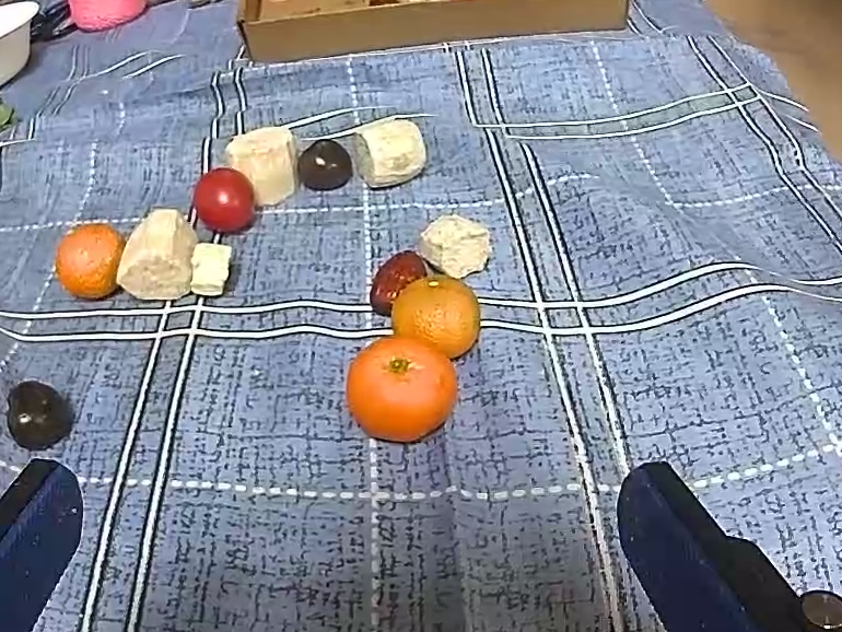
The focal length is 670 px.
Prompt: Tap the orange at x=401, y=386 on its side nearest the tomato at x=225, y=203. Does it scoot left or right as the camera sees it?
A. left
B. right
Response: B

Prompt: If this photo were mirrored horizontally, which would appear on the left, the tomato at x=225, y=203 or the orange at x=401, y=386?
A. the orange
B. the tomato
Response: A

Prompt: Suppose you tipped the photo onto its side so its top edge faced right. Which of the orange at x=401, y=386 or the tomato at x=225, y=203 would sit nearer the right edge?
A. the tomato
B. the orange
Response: A

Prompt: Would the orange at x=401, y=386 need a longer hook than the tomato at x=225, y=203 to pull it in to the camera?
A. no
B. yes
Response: A

